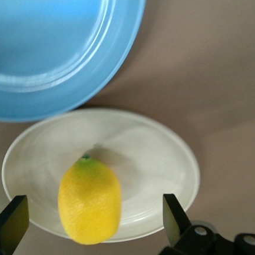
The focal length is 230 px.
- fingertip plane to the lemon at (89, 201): 2.5 centimetres
